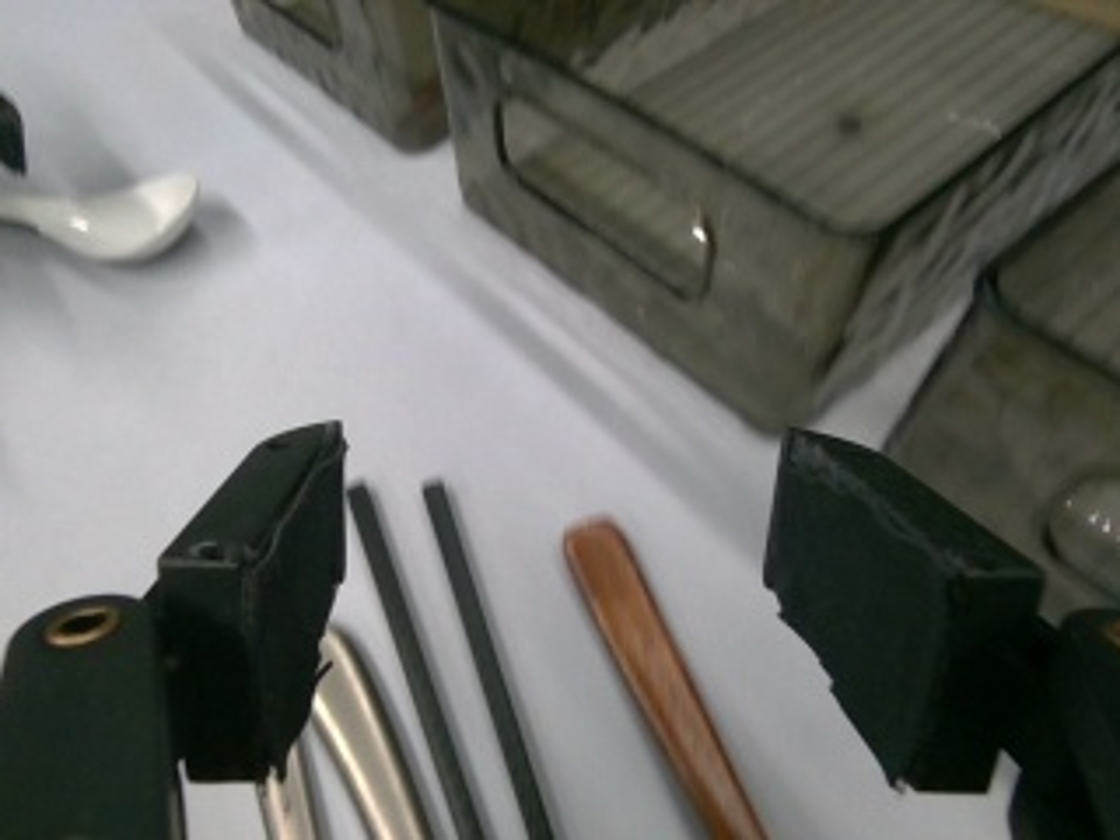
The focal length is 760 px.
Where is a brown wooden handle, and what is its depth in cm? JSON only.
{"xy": [652, 652], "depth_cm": 17.7}
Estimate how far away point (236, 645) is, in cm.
6.7
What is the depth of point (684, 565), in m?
0.19
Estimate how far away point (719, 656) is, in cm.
18.0
